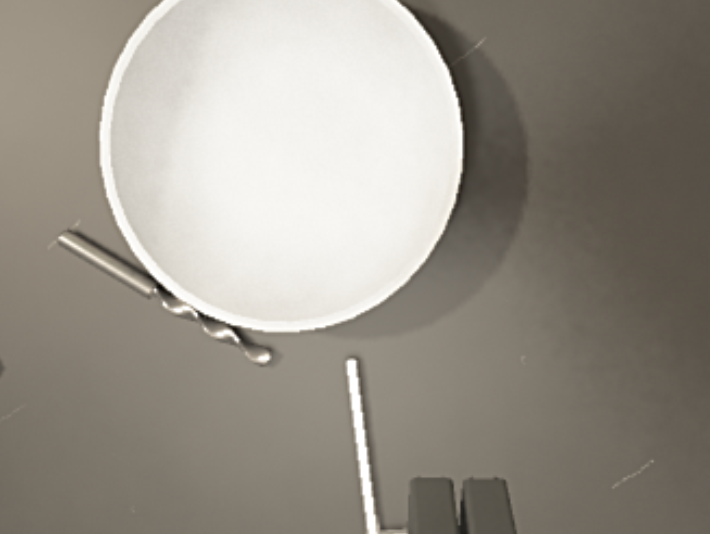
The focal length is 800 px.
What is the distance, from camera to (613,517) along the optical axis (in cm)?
27.1

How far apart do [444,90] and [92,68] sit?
0.12 meters

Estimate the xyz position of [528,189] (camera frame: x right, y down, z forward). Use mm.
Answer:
(57, -25, 264)

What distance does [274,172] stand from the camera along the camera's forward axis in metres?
0.27

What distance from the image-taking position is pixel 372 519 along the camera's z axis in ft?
0.91

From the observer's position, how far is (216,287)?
256 mm

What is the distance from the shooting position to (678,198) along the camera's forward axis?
258 millimetres

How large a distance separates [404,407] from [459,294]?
0.144 ft

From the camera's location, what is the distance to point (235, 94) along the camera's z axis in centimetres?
26.8

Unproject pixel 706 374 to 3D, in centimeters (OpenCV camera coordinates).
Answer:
(11.7, 3.6, 26.3)

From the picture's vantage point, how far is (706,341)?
26.2 centimetres

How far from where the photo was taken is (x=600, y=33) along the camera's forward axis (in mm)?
256
